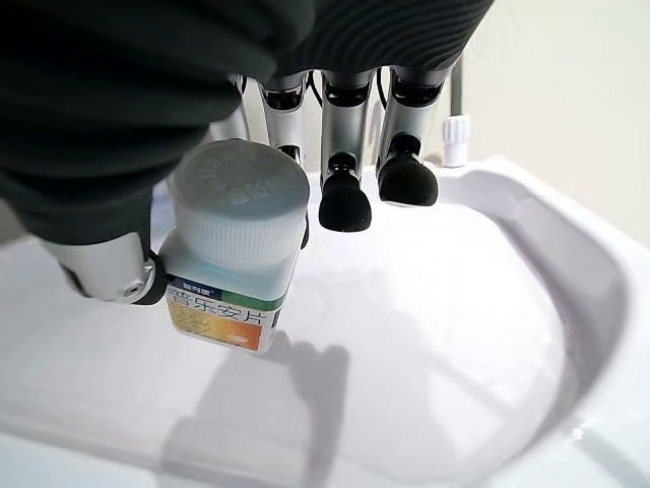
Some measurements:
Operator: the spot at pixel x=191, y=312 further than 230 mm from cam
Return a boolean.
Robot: False
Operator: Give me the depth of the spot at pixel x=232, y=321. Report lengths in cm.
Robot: 11 cm
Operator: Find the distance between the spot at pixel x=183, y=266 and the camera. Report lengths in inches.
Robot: 4 in
